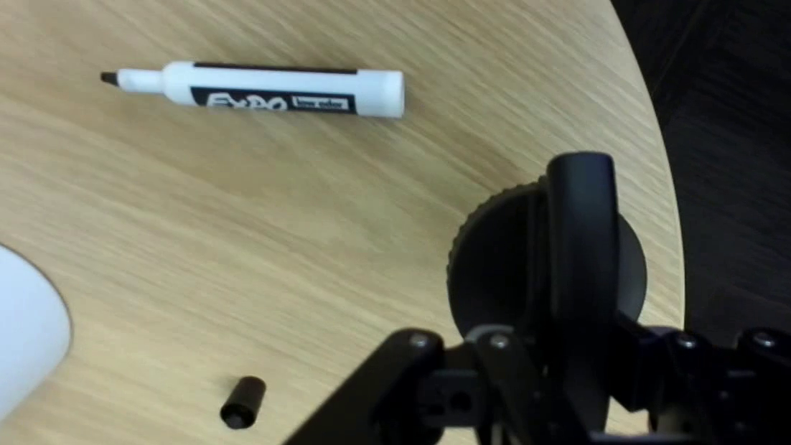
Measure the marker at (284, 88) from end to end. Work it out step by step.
Actual size ≈ 12.2 cm
Endpoints: (102, 80), (403, 94)
Size in pixels = √((403 − 102)² + (94 − 80)²) = 301 px
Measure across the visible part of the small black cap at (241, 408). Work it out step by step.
Actual size ≈ 2.9 cm
Endpoints: (230, 427), (260, 379)
Size in pixels = √((260 − 230)² + (427 − 379)²) = 57 px
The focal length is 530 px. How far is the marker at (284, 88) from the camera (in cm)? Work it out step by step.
Distance from the camera = focal length × actual size ÷ size in pixels = 530 × 12.2 ÷ 301 = 21.5 cm
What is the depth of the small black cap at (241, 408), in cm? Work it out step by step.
Distance from the camera = focal length × actual size ÷ size in pixels = 530 × 2.9 ÷ 57 = 27.0 cm
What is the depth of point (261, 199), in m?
0.247
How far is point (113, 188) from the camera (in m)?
0.241
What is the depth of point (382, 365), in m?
0.115
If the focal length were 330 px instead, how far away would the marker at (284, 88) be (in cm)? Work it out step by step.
Distance from the camera = focal length × actual size ÷ size in pixels = 330 × 12.2 ÷ 301 = 13.4 cm
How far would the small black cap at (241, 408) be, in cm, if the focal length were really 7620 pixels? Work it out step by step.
Distance from the camera = focal length × actual size ÷ size in pixels = 7620 × 2.9 ÷ 57 = 387.7 cm
